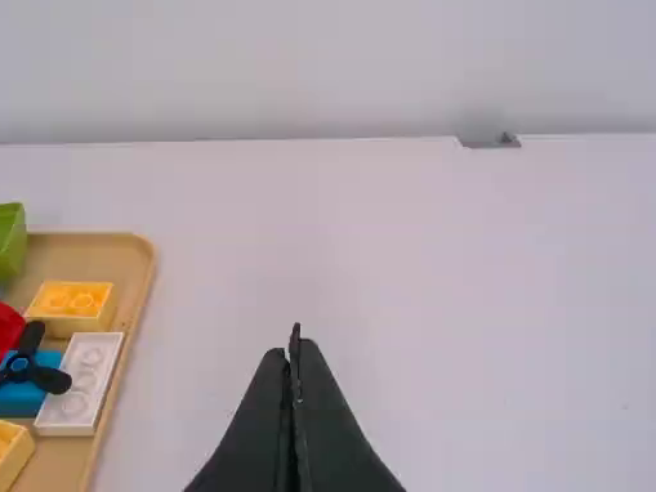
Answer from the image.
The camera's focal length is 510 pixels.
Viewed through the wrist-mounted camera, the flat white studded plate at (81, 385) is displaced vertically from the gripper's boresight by 16 cm down.
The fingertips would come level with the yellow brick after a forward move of 19 cm.
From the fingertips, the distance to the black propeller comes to 24 cm.
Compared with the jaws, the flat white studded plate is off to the left.
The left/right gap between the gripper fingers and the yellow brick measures 14 cm to the left.
